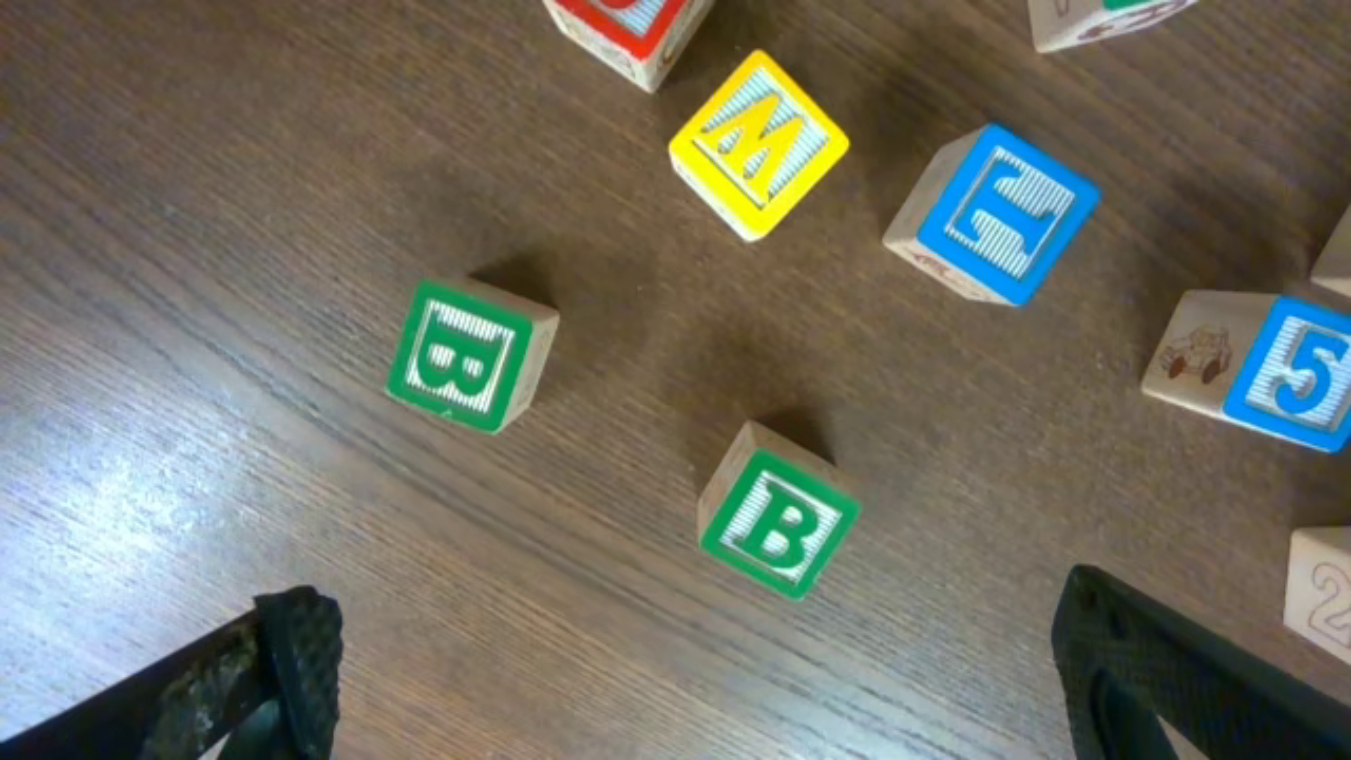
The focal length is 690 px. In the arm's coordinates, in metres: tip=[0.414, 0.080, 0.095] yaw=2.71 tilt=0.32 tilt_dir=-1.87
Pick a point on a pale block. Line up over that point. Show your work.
Pale block: pixel (1320, 545)
Spot straight below the gripper: (689, 450)
Gap right in the image ≈ 0.173 m
Gap up in the image ≈ -0.022 m
Image right, in the arm's axes = (cos(yaw), sin(yaw)) = (cos(2.71), sin(2.71)) = (-0.908, 0.418)
Image up, in the arm's axes = (-sin(yaw), cos(yaw)) = (-0.418, -0.908)
Move = gap right × image right + gap up × image up = 0.173 × (-0.908, 0.418) + (-0.022) × (-0.418, -0.908) = (-0.148, 0.092) m
New position = tip + move = (0.414, 0.080) + (-0.148, 0.092) = (0.266, 0.172) m
Length of the move = √((-0.148)² + 0.092²) = 0.174 m
Lined up to begin with (within 0.02 m)? 0.174 ≥ 0.02, so no
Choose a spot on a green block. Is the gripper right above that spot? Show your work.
Green block: pixel (476, 340)
Spot straight below the gripper: (689, 450)
Gap right in the image ≈ -0.050 m
Gap up in the image ≈ 0.034 m
Image right, in the arm's axes = (cos(yaw), sin(yaw)) = (cos(2.71), sin(2.71)) = (-0.908, 0.418)
Image up, in the arm's axes = (-sin(yaw), cos(yaw)) = (-0.418, -0.908)
Move = gap right × image right + gap up × image up = -0.050 × (-0.908, 0.418) + 0.034 × (-0.418, -0.908) = (0.031, -0.052) m
New position = tip + move = (0.414, 0.080) + (0.031, -0.052) = (0.445, 0.028) m
Length of the move = √(0.031² + (-0.052)²) = 0.061 m
Lined up (within 0.02 m)? 0.061 ≥ 0.02, so no
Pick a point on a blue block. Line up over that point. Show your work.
Blue block: pixel (1001, 224)
Spot straight below the gripper: (689, 450)
Gap right in the image ≈ 0.071 m
Gap up in the image ≈ 0.061 m
Image right, in the arm's axes = (cos(yaw), sin(yaw)) = (cos(2.71), sin(2.71)) = (-0.908, 0.418)
Image up, in the arm's axes = (-sin(yaw), cos(yaw)) = (-0.418, -0.908)
Move = gap right × image right + gap up × image up = 0.071 × (-0.908, 0.418) + 0.061 × (-0.418, -0.908) = (-0.090, -0.026) m
New position = tip + move = (0.414, 0.080) + (-0.090, -0.026) = (0.324, 0.054) m
Length of the move = √((-0.090)² + (-0.026)²) = 0.094 m
Lined up to begin with (within 0.02 m)? 0.094 ≥ 0.02, so no
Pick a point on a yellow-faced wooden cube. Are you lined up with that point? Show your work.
Yellow-faced wooden cube: pixel (756, 146)
Spot straight below the gripper: (689, 450)
Gap right in the image ≈ 0.015 m
Gap up in the image ≈ 0.077 m
Image right, in the arm's axes = (cos(yaw), sin(yaw)) = (cos(2.71), sin(2.71)) = (-0.908, 0.418)
Image up, in the arm's axes = (-sin(yaw), cos(yaw)) = (-0.418, -0.908)
Move = gap right × image right + gap up × image up = 0.015 × (-0.908, 0.418) + 0.077 × (-0.418, -0.908) = (-0.046, -0.064) m
New position = tip + move = (0.414, 0.080) + (-0.046, -0.064) = (0.368, 0.016) m
Length of the move = √((-0.046)² + (-0.064)²) = 0.079 m
Lined up (within 0.02 m)? 0.079 ≥ 0.02, so no
